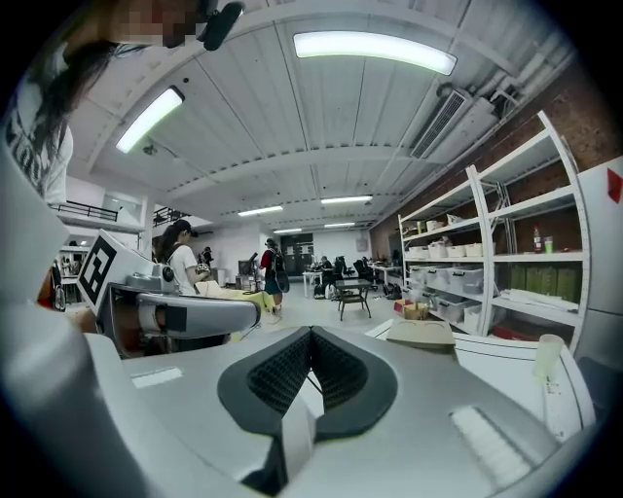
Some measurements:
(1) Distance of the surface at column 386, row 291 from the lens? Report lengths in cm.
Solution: 343.6 cm
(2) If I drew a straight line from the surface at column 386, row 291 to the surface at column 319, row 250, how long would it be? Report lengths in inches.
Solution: 106.0 in
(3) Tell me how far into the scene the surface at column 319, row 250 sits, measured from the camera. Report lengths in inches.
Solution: 209.3 in
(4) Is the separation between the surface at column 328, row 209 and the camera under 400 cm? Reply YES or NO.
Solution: NO
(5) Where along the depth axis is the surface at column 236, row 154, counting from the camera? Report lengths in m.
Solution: 1.938 m
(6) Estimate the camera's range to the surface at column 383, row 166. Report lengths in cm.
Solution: 251.9 cm
